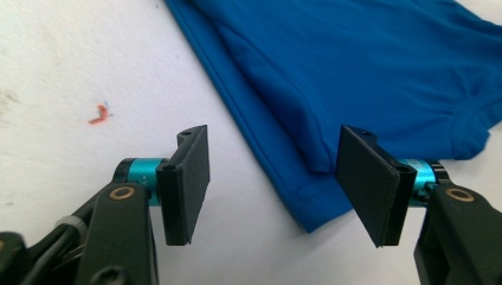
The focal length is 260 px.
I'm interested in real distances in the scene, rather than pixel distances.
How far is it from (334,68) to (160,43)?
0.117 meters

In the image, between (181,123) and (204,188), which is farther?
(181,123)

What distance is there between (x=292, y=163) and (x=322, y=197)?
0.069 feet

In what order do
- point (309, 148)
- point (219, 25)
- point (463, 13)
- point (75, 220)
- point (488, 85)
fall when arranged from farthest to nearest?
point (463, 13) → point (488, 85) → point (219, 25) → point (309, 148) → point (75, 220)

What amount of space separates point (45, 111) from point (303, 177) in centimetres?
12.1

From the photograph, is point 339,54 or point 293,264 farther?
point 339,54

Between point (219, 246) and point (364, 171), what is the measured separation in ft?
0.205

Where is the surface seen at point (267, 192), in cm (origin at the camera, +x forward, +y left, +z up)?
(12.3, -0.8, -2.4)

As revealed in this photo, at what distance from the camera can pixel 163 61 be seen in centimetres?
14.7

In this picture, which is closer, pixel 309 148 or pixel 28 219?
pixel 28 219

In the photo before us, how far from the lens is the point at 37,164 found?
10.2 cm

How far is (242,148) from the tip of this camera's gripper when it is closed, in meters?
0.023

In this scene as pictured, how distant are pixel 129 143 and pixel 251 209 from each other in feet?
0.206

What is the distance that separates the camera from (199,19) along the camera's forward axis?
17.1cm

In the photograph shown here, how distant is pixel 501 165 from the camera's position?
180 mm

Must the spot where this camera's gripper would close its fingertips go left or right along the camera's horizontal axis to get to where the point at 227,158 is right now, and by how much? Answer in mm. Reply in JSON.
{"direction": "left", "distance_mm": 21}

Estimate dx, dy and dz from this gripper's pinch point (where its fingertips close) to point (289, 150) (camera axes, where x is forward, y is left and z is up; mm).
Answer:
(18, -9, -2)

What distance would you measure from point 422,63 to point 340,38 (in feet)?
0.254

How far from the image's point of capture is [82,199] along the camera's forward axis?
9.9 cm

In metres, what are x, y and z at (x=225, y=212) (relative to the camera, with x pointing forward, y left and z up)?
(0.112, 0.011, -0.030)

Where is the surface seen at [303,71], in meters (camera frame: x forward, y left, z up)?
(0.169, -0.035, 0.047)

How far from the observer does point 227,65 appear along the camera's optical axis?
0.154 m

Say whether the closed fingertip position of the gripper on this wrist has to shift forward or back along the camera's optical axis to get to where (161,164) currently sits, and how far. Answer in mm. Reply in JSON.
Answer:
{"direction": "back", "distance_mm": 36}

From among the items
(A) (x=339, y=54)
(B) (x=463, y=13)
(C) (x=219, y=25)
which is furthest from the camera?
(B) (x=463, y=13)

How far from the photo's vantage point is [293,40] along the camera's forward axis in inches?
7.13

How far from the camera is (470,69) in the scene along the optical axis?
221 mm

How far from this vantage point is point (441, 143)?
0.576 feet
